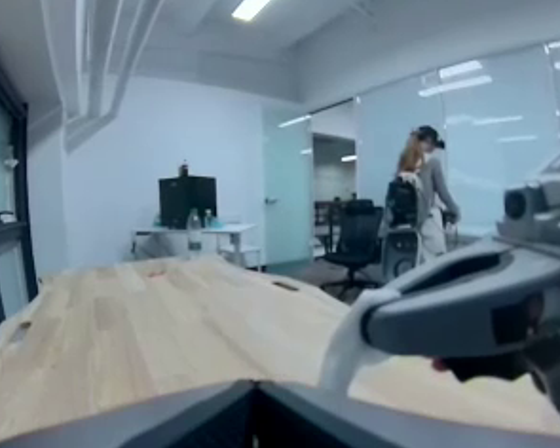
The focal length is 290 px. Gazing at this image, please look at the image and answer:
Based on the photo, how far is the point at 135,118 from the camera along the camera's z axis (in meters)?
2.912

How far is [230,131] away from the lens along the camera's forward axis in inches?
143.58

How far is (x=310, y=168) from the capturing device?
177.50 inches

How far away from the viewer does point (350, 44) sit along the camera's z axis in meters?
3.496

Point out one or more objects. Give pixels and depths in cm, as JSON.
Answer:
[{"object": "long wooden table", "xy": [169, 316], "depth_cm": 59.1}, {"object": "white wipe", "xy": [338, 361], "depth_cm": 14.6}]

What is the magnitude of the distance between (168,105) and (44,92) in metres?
1.810

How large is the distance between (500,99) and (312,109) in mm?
2548

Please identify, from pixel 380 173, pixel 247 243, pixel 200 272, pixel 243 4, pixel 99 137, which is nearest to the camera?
pixel 200 272

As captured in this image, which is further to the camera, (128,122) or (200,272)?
(128,122)

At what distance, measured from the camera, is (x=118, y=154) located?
2.818 meters

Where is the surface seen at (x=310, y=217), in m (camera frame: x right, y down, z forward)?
(0.481, -0.108, 4.546)

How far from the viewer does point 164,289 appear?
2.603ft

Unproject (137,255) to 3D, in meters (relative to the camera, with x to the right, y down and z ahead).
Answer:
(-1.448, 0.310, 2.698)

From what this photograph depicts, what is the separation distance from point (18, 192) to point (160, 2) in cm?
151.1

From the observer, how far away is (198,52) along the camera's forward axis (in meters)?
3.331

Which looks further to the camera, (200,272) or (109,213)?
(109,213)

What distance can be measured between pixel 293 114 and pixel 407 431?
14.948 feet

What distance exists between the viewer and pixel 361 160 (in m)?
3.650
